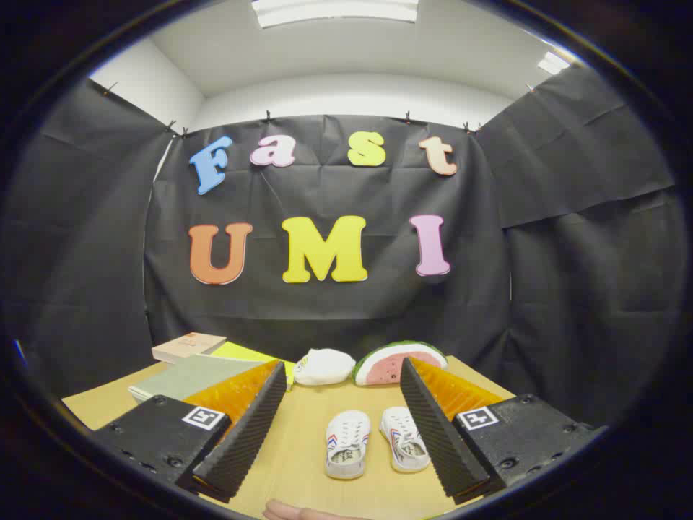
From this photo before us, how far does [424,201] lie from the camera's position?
0.97m

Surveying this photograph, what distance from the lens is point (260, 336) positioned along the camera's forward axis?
33.90 inches

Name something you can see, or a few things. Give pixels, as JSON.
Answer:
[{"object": "wooden table", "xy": [304, 448]}]

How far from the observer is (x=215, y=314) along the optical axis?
0.84 m

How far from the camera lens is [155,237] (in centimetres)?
81.0

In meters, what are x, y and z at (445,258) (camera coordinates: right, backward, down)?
(0.426, -0.947, -0.007)

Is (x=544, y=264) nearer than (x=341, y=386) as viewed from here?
No

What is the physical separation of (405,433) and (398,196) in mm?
960

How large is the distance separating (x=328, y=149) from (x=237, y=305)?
896 millimetres

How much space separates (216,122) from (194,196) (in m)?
0.59

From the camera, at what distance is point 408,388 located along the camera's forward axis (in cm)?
11.9

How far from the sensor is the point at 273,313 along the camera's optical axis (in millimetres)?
879

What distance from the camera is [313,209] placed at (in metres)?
0.93

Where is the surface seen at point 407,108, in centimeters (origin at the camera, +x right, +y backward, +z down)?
(36.8, -108.3, -105.9)

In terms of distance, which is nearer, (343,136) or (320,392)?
(320,392)

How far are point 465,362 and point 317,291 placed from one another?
787 millimetres

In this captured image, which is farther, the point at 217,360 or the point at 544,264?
the point at 544,264

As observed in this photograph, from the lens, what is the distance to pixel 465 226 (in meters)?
0.97
